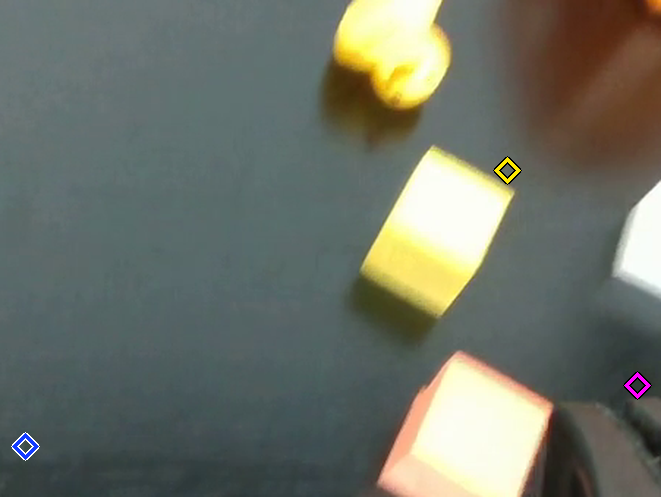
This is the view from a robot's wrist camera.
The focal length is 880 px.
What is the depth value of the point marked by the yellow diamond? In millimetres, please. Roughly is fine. Estimated at 393 millimeters.
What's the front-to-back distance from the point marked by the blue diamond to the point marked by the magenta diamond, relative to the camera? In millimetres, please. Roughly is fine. My estimate is 65 millimeters.
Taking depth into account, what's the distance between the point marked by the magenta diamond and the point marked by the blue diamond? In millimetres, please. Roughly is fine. Roughly 231 millimeters in a straight line.
